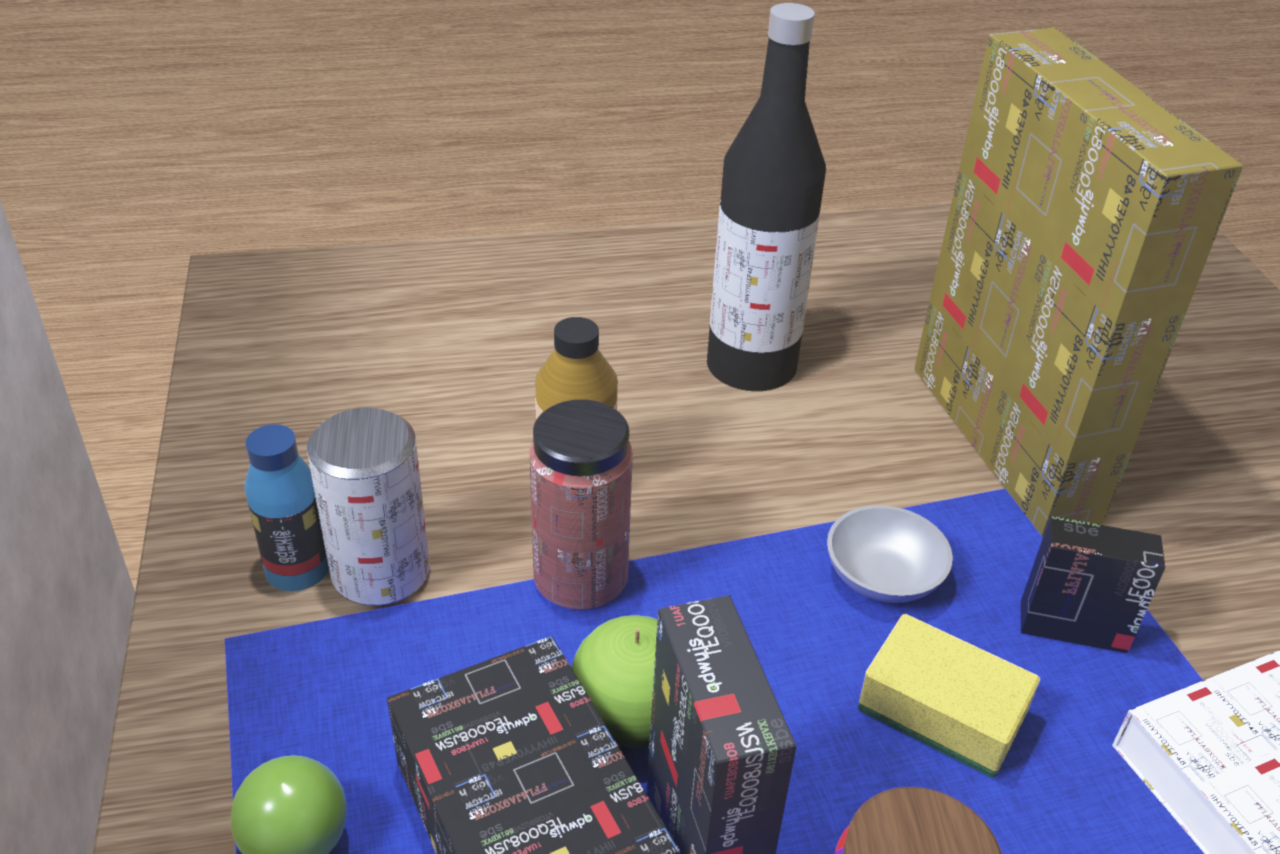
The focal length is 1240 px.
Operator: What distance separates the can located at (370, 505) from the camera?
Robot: I'd say 756 mm.
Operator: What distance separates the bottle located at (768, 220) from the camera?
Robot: I'd say 904 mm.
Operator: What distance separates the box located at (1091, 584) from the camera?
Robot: I'd say 777 mm.
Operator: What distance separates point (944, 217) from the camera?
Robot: I'd say 1228 mm.
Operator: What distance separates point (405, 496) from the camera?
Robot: I'd say 769 mm.
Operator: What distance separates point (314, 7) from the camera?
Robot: I'd say 3412 mm.
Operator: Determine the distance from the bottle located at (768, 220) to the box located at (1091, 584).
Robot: 338 mm
